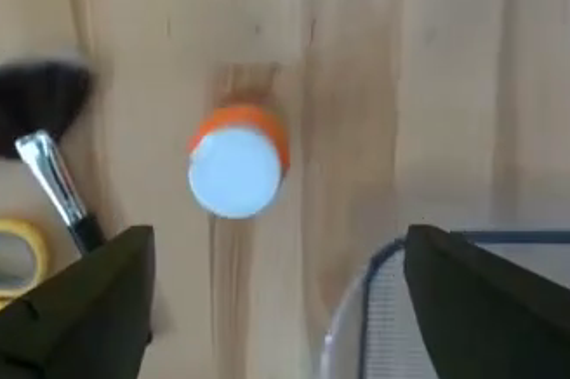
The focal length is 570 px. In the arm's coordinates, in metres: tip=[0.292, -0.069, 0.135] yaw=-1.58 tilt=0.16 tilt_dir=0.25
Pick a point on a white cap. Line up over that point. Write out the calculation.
White cap: pixel (233, 160)
Where the gripper would land: (276, 180)
Offset right in the picture ≈ -0.012 m
Offset up in the picture ≈ 0.005 m
Picture right, in the arm's axes = (cos(yaw), sin(yaw)) = (cos(-1.58), sin(-1.58)) = (-0.009, -1.000)
Picture up, in the arm's axes = (-sin(yaw), cos(yaw)) = (1.000, -0.009)
Move = offset right · picture right + offset up · picture up = -0.012 · (-0.009, -1.000) + 0.005 · (1.000, -0.009) = (0.005, 0.012) m
New position = tip + move = (0.292, -0.069) + (0.005, 0.012) = (0.297, -0.057) m
Distance to move = √(0.005² + 0.012²) = 0.013 m
Already lined up (within 0.02 m)? 0.013 < 0.02, so yes
